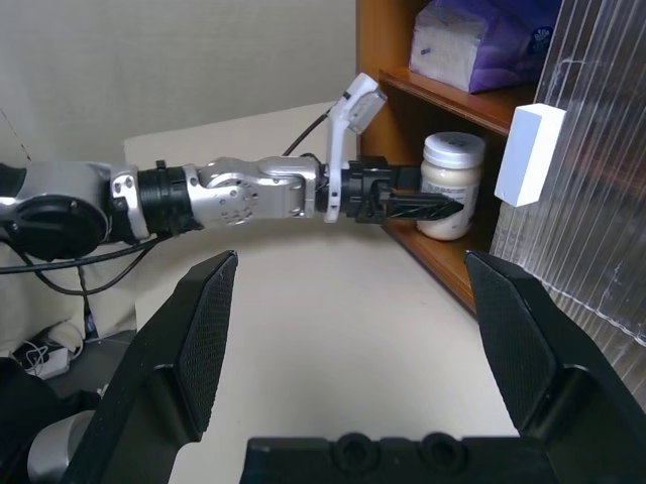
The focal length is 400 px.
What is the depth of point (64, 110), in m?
0.837
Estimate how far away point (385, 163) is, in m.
0.354
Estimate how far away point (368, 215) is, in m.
0.353
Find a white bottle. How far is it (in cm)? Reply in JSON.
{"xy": [454, 155], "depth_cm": 32.7}
